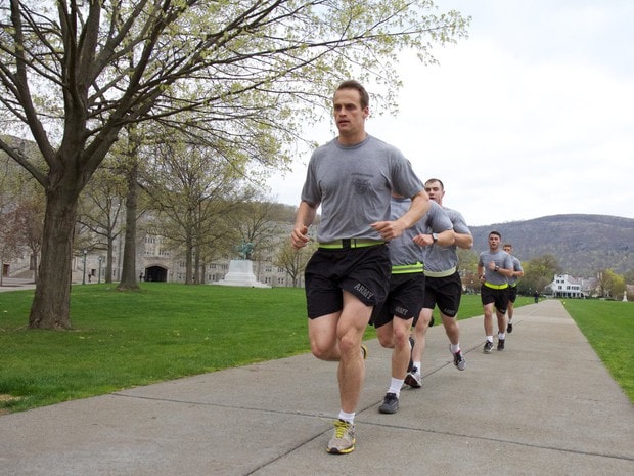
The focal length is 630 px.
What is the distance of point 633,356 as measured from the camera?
11047 millimetres

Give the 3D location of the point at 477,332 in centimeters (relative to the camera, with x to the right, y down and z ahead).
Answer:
(387, 228, 1529)

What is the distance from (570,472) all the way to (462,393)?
2.59 m

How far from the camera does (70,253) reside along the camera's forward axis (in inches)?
482

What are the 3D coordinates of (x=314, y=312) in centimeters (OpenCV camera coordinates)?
(-2, 50, 425)

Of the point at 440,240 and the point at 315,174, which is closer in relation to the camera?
the point at 315,174

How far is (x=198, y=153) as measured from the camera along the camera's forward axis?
15.8 m

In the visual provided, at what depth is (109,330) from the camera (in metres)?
13.0

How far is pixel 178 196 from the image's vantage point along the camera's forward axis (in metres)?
29.1

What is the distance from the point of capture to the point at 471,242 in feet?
22.2

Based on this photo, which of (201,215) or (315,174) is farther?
(201,215)

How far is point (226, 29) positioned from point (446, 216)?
631 centimetres

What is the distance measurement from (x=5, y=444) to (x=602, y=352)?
1047 cm

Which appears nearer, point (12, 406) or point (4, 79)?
point (12, 406)

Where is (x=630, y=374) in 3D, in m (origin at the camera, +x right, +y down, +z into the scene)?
(4.17, 1.81, 8.40)

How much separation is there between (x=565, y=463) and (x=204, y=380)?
391cm

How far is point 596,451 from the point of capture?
163 inches

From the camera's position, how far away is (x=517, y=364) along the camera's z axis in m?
8.98

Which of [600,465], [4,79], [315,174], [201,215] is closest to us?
[600,465]

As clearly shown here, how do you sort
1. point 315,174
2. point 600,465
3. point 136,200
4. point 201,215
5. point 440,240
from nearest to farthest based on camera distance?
point 600,465 < point 315,174 < point 440,240 < point 136,200 < point 201,215

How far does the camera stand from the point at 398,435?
171 inches

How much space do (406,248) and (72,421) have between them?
3.06 metres

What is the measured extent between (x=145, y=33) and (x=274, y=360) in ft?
20.8
